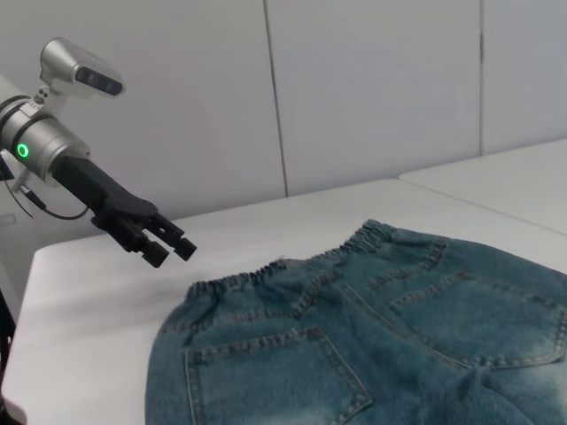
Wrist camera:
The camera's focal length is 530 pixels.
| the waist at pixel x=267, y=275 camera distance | 56.7 cm |
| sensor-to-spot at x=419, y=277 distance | 53.7 cm |
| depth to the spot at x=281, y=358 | 43.5 cm |
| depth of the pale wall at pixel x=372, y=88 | 92.7 cm |
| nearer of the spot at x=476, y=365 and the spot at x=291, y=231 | the spot at x=476, y=365 |
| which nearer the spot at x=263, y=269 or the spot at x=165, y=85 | the spot at x=263, y=269 |
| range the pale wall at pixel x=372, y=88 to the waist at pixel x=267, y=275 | 48.7 cm |
